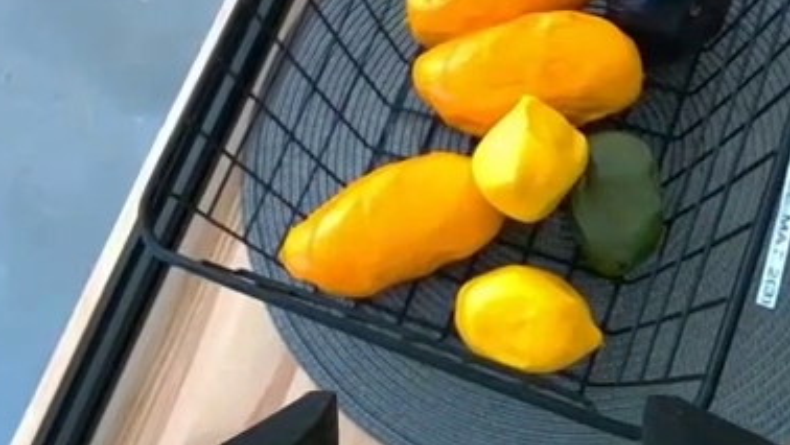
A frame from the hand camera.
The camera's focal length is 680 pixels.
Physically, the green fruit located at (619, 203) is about 3 in in length.
